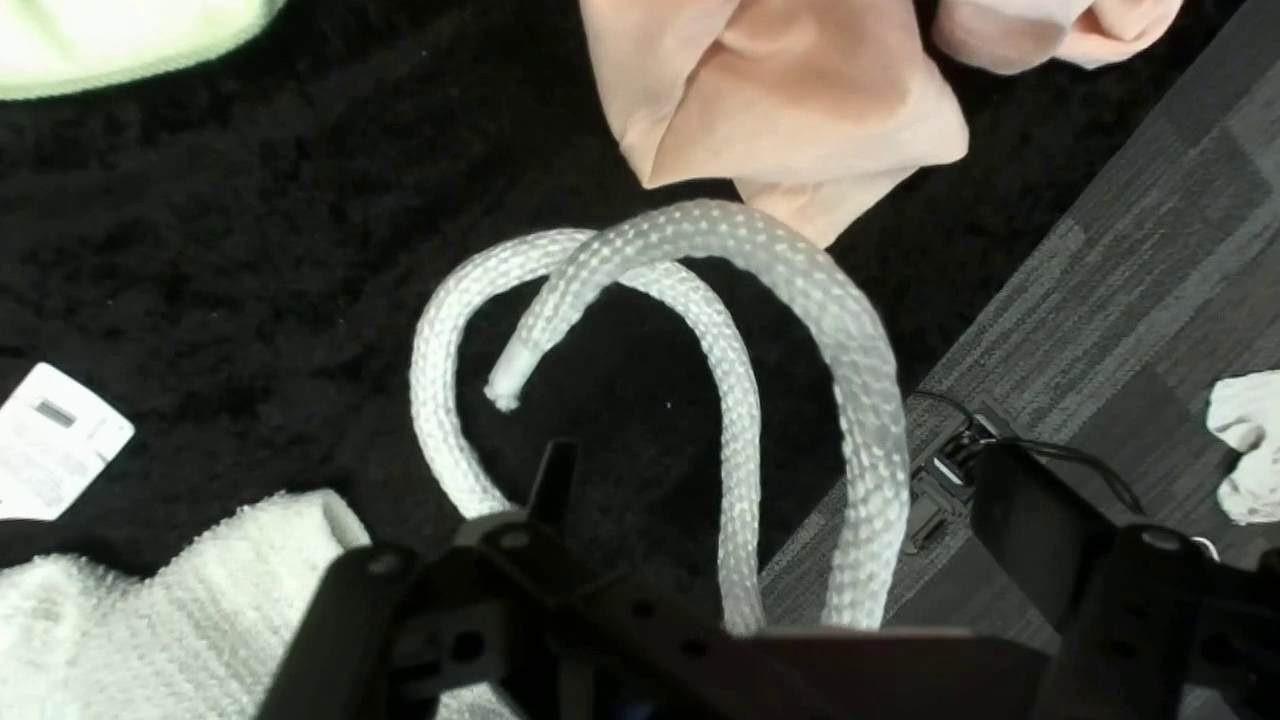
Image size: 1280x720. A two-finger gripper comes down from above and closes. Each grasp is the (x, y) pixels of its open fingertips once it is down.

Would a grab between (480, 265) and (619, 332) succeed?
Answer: Yes

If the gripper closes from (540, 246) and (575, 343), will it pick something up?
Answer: No

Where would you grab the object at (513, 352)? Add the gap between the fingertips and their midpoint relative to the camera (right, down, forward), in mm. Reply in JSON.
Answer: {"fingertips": [[450, 276], [612, 380]], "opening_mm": 60, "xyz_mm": [-34, -11, 229]}

